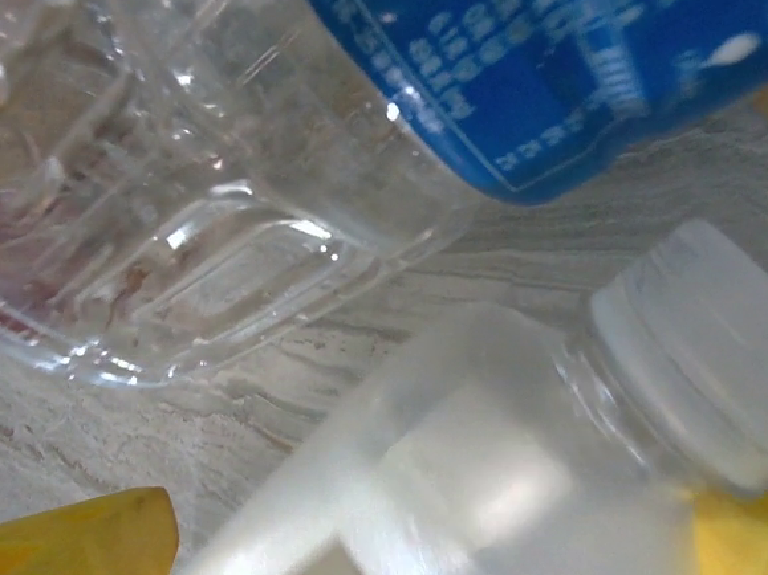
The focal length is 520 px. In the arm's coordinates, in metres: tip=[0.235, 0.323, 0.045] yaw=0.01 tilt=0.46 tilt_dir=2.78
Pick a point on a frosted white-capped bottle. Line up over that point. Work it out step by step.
Frosted white-capped bottle: pixel (504, 513)
Spot straight below the gripper: (471, 454)
Offset right in the image ≈ 0.008 m
Offset up in the image ≈ -0.012 m
Image right, in the arm's axes = (cos(yaw), sin(yaw)) = (cos(0.01), sin(0.01)) = (1.000, 0.010)
Image up, in the arm's axes = (-sin(yaw), cos(yaw)) = (-0.010, 1.000)
Move = offset right × image right + offset up × image up = 0.008 × (1.000, 0.010) + (-0.012) × (-0.010, 1.000) = (0.008, -0.012) m
Target = tip + move = (0.235, 0.323) + (0.008, -0.012) = (0.243, 0.311) m
Length of the move = √(0.008² + (-0.012)²) = 0.014 m
Lined up before moving (within 0.02 m)? 0.014 < 0.02, so yes
